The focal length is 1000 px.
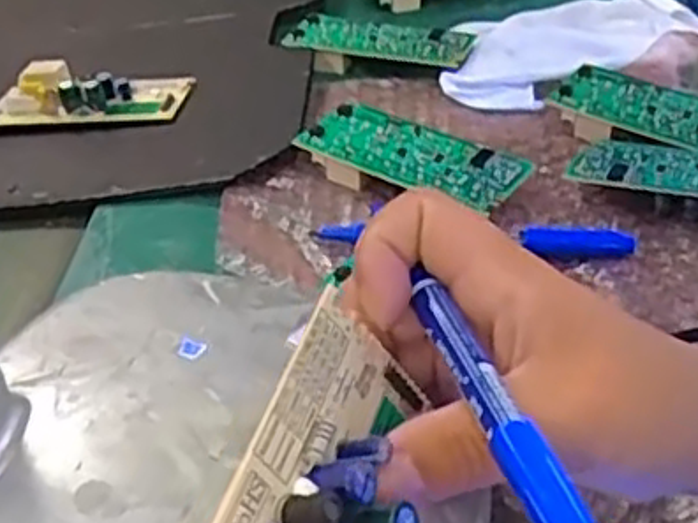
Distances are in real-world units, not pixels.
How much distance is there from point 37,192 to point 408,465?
1.082ft

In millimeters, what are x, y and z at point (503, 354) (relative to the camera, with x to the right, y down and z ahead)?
(38, 23, 244)

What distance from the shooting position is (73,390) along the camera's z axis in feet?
0.95

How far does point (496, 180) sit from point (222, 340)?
7.56 inches

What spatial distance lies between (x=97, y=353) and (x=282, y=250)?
14.0cm

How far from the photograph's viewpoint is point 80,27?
68.8 cm

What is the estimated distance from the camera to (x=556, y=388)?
234 mm

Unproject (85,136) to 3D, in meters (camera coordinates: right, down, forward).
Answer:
(-0.139, -0.066, 0.543)

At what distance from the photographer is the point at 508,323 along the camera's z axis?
0.24 metres

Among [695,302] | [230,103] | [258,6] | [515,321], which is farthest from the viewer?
[258,6]

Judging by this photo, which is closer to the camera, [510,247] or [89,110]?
[510,247]

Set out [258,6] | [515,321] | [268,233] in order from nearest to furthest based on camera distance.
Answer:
[515,321], [268,233], [258,6]

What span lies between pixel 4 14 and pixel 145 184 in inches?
11.50

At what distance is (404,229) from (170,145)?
29.7 centimetres

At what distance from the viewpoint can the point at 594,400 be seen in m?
0.24

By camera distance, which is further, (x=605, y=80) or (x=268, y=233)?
(x=605, y=80)

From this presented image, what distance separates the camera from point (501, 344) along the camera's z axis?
24.4 centimetres

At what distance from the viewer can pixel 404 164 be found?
47.4 cm

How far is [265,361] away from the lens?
1.020ft

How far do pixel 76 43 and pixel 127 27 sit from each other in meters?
0.03

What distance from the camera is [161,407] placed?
0.28 metres

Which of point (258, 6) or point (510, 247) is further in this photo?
point (258, 6)

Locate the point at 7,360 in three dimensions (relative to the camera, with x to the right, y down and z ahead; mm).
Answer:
(-100, 29, 304)
